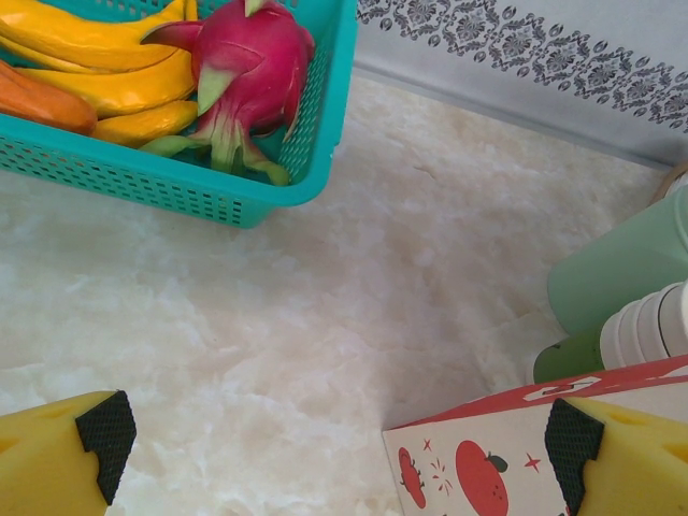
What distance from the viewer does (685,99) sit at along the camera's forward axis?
1.730ft

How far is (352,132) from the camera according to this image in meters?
0.444

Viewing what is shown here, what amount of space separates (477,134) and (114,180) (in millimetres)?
394

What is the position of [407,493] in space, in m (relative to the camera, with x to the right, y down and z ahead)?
(0.049, 0.160, 0.288)

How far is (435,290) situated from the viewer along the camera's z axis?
387 mm

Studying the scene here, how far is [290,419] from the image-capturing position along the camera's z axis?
0.998ft

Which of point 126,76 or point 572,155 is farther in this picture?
point 572,155

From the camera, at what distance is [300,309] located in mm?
343

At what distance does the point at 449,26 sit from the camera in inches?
18.48

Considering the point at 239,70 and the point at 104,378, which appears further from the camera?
the point at 239,70

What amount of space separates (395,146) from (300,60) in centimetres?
14.5

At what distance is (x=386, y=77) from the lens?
50.7 centimetres

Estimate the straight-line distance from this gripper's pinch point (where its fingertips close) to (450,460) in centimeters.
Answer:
17.2

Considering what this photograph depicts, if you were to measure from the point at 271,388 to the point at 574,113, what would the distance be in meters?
0.528

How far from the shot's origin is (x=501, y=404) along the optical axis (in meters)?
0.219

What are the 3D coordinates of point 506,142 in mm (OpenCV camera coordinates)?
(206, -144, 509)

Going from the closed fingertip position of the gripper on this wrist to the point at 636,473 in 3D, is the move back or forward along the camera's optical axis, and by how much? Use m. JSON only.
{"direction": "back", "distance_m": 0.025}

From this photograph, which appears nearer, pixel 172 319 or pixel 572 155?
pixel 172 319

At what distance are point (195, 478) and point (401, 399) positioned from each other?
159 mm

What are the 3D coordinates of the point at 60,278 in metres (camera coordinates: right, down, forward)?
(-0.199, 0.013, 0.302)

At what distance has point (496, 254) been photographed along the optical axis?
427mm

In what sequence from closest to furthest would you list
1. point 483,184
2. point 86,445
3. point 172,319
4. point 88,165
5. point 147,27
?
point 86,445 < point 88,165 < point 172,319 < point 147,27 < point 483,184

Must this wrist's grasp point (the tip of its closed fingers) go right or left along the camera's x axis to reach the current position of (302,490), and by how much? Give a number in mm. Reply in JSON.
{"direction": "left", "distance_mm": 24}

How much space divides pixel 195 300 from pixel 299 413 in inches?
4.54

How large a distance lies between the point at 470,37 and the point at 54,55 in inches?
16.29

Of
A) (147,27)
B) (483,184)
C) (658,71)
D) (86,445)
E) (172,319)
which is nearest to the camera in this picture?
(86,445)

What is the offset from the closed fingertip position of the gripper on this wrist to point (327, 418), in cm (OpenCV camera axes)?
(-0.8, 8.2, 21.8)
